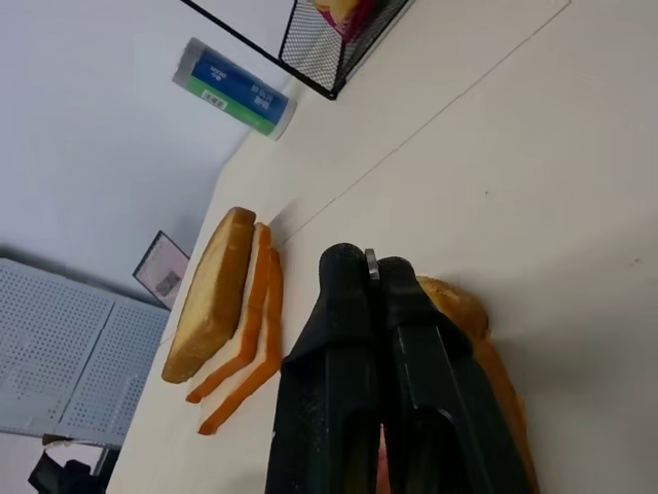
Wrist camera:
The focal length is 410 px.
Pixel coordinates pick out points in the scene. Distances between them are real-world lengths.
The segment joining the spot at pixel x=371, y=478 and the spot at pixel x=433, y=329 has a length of 25 millimetres.
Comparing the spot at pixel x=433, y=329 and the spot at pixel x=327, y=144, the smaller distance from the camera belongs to the spot at pixel x=433, y=329.
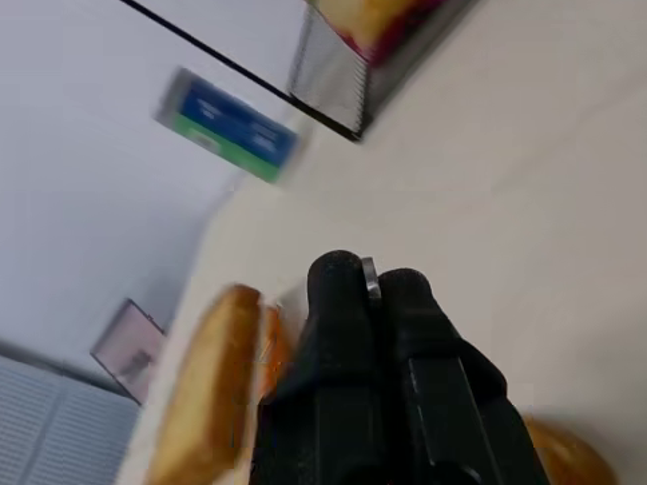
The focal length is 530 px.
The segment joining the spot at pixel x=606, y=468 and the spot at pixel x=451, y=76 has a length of 246 millimetres.
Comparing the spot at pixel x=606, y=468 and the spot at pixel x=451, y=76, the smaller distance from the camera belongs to the spot at pixel x=606, y=468.
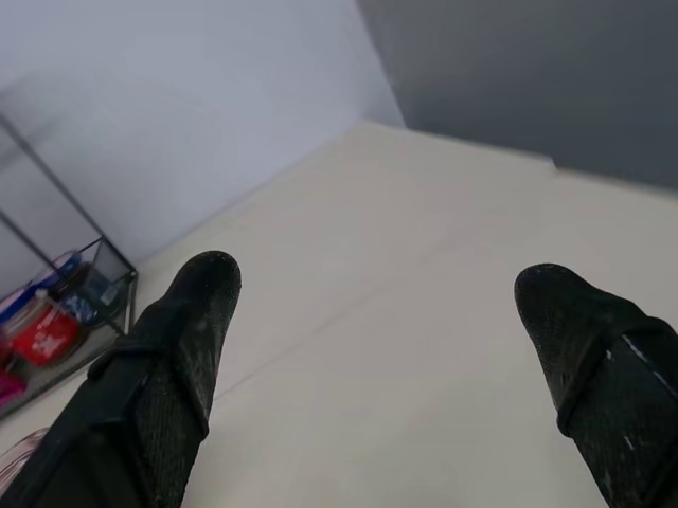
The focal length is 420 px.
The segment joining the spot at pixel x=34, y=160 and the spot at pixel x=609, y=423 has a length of 666 millimetres.
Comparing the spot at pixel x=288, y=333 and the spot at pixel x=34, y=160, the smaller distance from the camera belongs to the spot at pixel x=288, y=333.
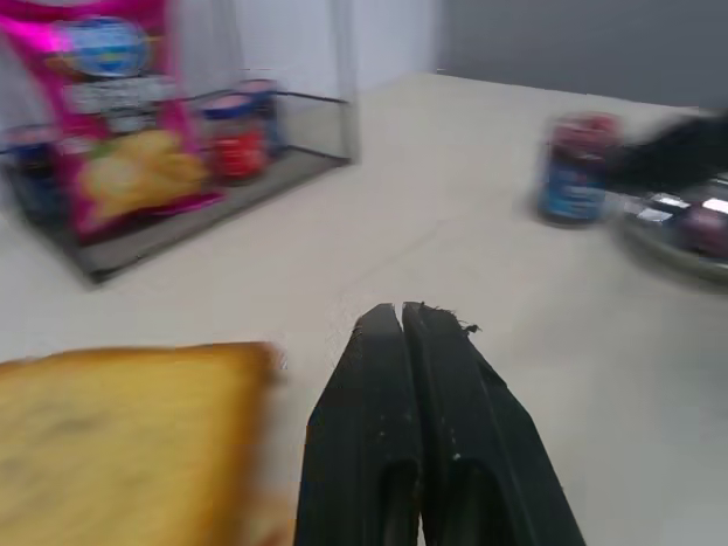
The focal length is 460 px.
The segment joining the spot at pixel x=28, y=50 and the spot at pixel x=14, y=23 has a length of 18 millimetres.
